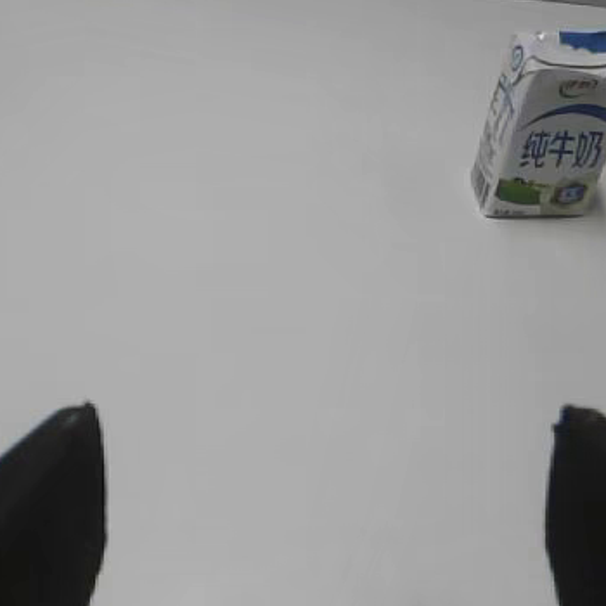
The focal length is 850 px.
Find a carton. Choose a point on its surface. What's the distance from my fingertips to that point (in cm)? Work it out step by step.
Where the fingertips would meet: at (327, 474), depth: about 12.0 cm
Carton: at (567, 87), depth: about 45.5 cm
Ahead = object depth - fingertip depth = 45.5 - 12.0 = 33.5 cm
Right of the fingertips: about 13.4 cm
Down from the fingertips: about -11.7 cm
Distance = sqrt(ahead^2 + right^2 + down^2) = sqrt(33.5^2 + 13.4^2 + (-11.7)^2) = 37.9 cm
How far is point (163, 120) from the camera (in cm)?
56.2
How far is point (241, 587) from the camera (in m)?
0.354
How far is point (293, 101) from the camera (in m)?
0.587
